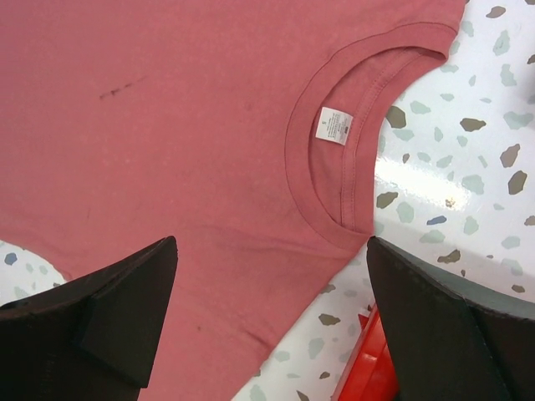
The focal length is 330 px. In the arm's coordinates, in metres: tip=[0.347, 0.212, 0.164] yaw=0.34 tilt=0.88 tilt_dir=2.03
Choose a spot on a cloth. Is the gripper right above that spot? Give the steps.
Cloth: at (159, 119)
Where the gripper would land: (298, 224)
Error right in the picture ~ -0.130 m
Error up in the picture ~ 0.099 m
Picture right, in the arm's axes = (cos(yaw), sin(yaw)) = (cos(0.34), sin(0.34)) = (0.943, 0.333)
Picture up, in the arm's axes = (-sin(yaw), cos(yaw)) = (-0.333, 0.943)
Move = error right * picture right + error up * picture up = -0.130 * (0.943, 0.333) + 0.099 * (-0.333, 0.943) = (-0.156, 0.050) m
Target = tip + move = (0.347, 0.212) + (-0.156, 0.050) = (0.191, 0.262) m
Distance to move = sqrt((-0.156)**2 + 0.050**2) = 0.164 m
Lined up (within 0.02 m)? 0.164 >= 0.02, so no
